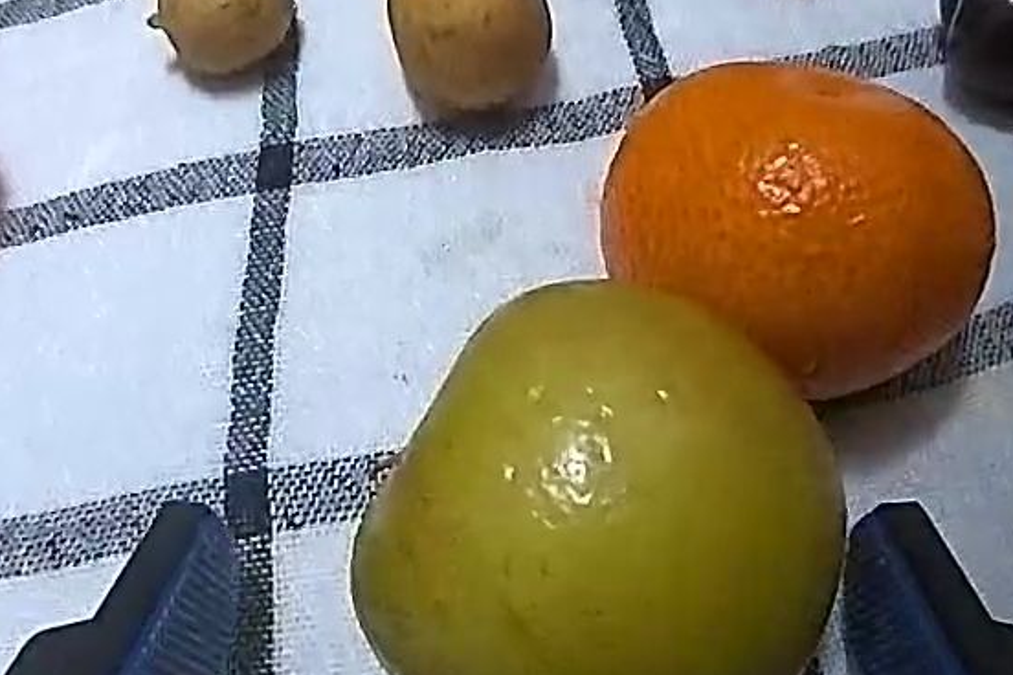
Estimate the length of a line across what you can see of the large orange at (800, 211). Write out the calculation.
Actual span ≈ 4.5 cm
Endpoints: (639, 109), (969, 318)
Span in pixels = sqrt((969 - 639)^2 + (318 - 109)^2) = 391 px
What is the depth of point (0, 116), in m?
0.18
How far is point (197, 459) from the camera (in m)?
0.14
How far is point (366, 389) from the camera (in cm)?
14.3
